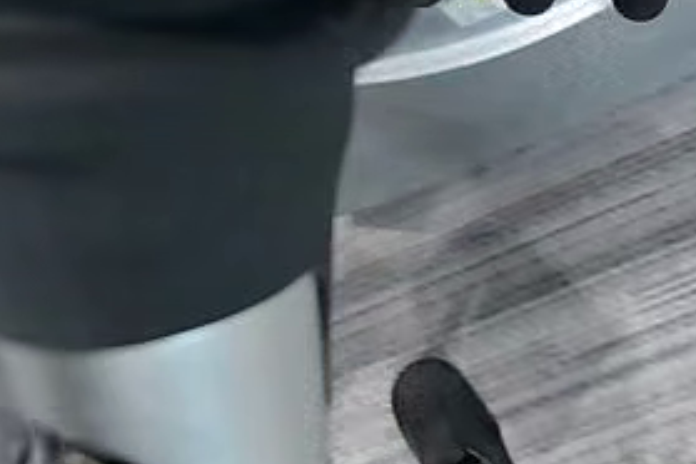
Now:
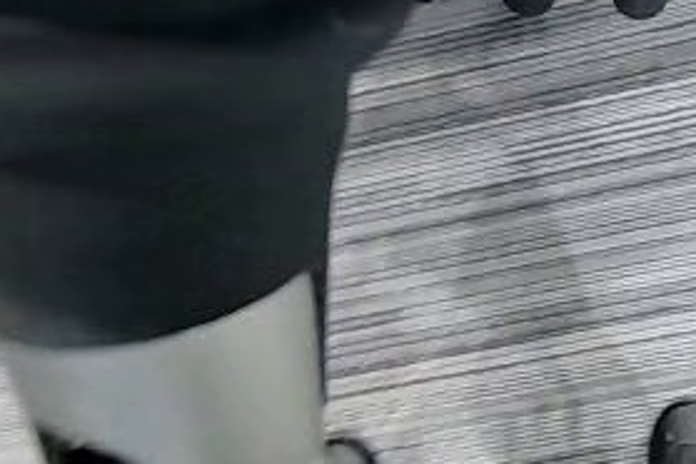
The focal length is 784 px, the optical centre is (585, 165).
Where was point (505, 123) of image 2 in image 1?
[630, 269]
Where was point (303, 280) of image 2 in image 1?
on the gripper
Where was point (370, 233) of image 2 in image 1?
[515, 402]
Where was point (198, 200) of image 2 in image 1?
on the gripper
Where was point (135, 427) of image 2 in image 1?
on the gripper
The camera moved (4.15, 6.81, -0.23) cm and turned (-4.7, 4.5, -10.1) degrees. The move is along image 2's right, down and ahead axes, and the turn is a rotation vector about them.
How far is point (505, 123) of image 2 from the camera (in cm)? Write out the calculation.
Match in image 1: (630, 269)
Lens distortion: small
Without the rotation = (630, 269) rotated by (4.7, -4.5, 10.1) degrees = (555, 205)
Disparity in y = 205 - 123 = 82 px
Pixels from centre = 205 - 165 = 40 px
Depth = (focal length · move down - pixels from centre · move ahead) / disparity = (784 · 6.81 - 40 · (-0.23)) / 82 = (5339.04 - (-9.2)) / 82 = 5348.24 / 82 = 65.2 cm
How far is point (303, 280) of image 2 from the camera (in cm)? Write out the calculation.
Match in image 1: it moves with the camera, so can't triangulate
Estimated depth ≈ 7.3 cm
